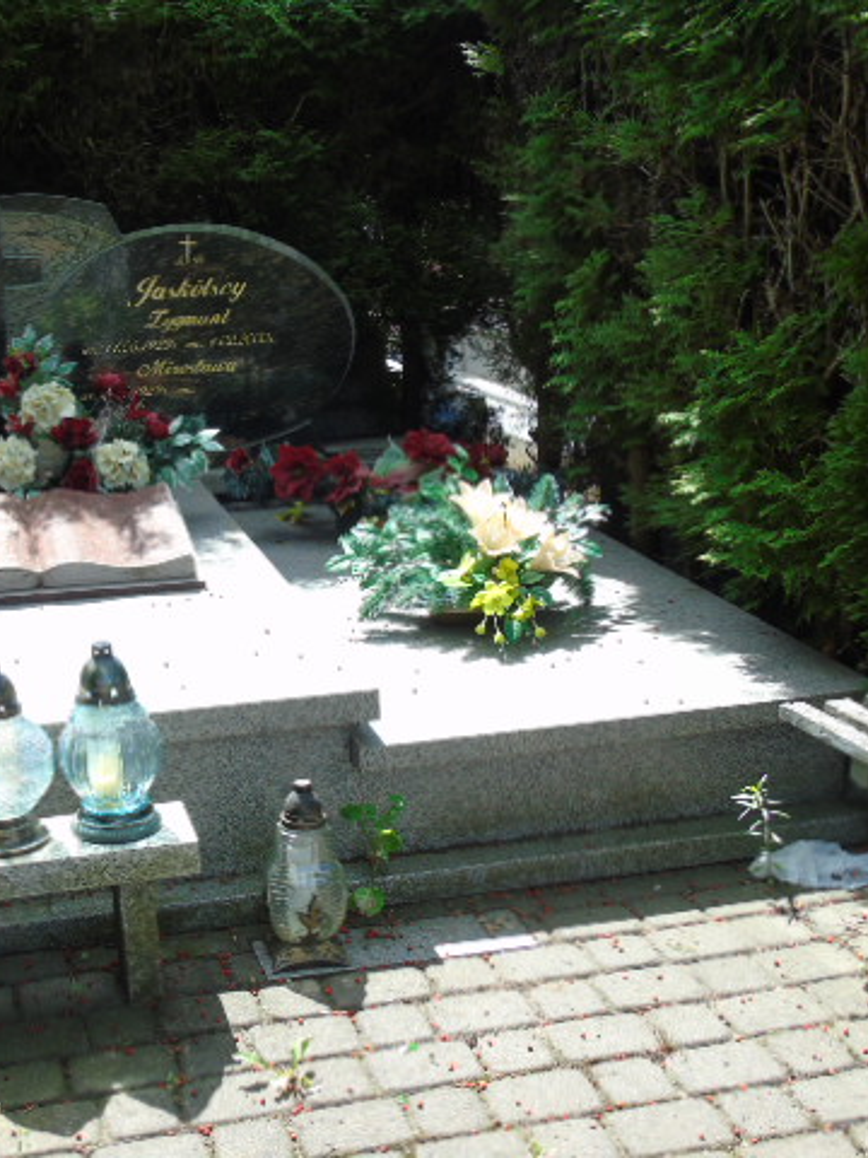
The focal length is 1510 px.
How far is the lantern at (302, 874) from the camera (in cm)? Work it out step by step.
Endpoints: (307, 778), (307, 970)
Real size: about 34.1 cm
Size in pixels = 970 - 778 = 192 px
Depth = focal length * real size / size in pixels = 1510 * 34.1 / 192 = 268.2 cm
